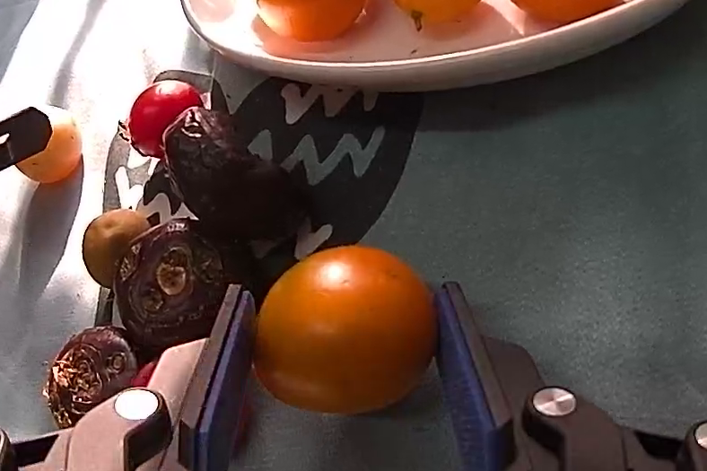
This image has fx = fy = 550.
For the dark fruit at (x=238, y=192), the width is 2.4 centimetres.
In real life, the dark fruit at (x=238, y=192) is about 4.6 centimetres long.
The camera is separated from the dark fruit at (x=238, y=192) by 14.9 centimetres.
